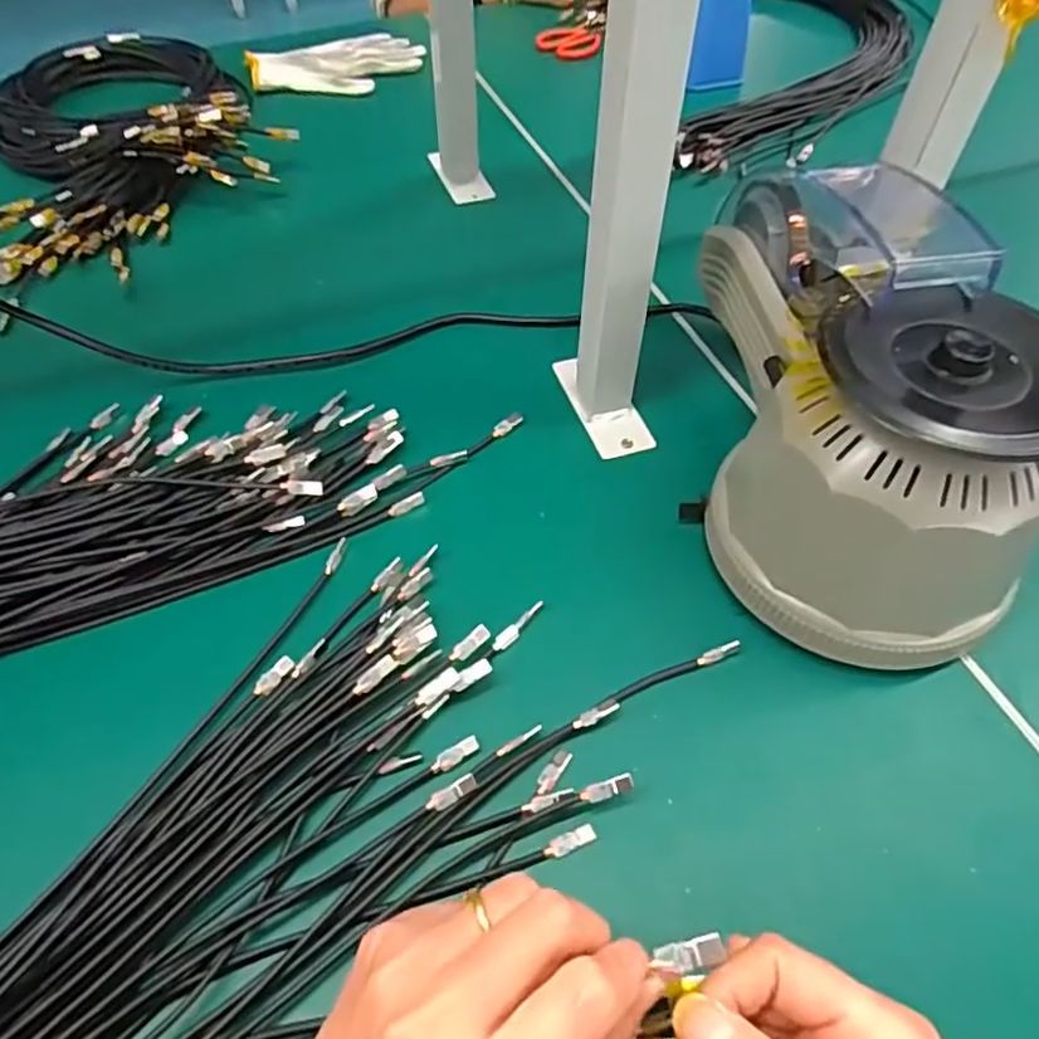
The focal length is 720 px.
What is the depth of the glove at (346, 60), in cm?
83.6
